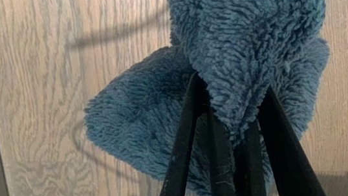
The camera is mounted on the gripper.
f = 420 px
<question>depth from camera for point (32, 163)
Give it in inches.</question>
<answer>21.9</answer>
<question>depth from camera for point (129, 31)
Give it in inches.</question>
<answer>18.8</answer>
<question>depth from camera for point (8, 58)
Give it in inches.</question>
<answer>19.6</answer>
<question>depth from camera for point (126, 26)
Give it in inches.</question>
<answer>18.7</answer>
